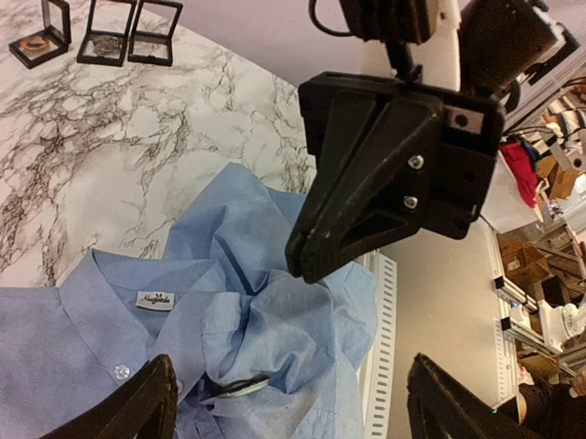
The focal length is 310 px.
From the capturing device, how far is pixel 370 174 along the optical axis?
104mm

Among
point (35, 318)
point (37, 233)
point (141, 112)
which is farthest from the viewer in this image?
point (141, 112)

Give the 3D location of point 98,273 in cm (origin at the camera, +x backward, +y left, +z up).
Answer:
(-21.2, 15.2, -4.6)

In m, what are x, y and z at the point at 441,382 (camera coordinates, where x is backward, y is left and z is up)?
(-0.072, -0.042, -0.047)

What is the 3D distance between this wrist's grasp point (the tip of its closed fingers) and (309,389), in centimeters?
11.7

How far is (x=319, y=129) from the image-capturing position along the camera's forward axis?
6.12 inches

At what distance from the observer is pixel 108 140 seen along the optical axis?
11.90 inches

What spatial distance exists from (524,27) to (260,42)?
0.525 metres

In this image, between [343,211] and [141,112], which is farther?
[141,112]

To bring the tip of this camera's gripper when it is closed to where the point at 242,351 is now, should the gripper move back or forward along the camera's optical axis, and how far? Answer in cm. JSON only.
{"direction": "forward", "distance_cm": 9.0}

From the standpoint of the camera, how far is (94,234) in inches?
9.86

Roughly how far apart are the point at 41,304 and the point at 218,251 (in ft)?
0.525

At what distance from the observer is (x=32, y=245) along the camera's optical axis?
0.693ft

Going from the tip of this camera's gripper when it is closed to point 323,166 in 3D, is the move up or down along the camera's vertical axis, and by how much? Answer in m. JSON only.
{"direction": "up", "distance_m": 0.070}

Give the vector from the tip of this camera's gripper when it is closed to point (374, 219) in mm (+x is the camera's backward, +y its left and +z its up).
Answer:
(-42, -37, 51)

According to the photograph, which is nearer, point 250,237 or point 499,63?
point 499,63

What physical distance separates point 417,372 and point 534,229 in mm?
4538

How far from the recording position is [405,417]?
13.09 inches

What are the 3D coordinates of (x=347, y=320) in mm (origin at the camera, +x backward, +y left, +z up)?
(-332, -64, -118)

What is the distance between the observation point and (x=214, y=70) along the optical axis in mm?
456

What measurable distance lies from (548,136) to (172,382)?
2.656ft

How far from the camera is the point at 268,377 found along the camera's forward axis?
7.54 inches

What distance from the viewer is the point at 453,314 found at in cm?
48.8

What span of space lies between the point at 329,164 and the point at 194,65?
16.76 inches

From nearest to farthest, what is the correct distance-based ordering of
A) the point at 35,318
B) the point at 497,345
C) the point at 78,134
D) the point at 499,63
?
1. the point at 499,63
2. the point at 35,318
3. the point at 78,134
4. the point at 497,345

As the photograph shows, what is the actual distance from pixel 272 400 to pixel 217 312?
0.068 m

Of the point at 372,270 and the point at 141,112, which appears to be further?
the point at 372,270
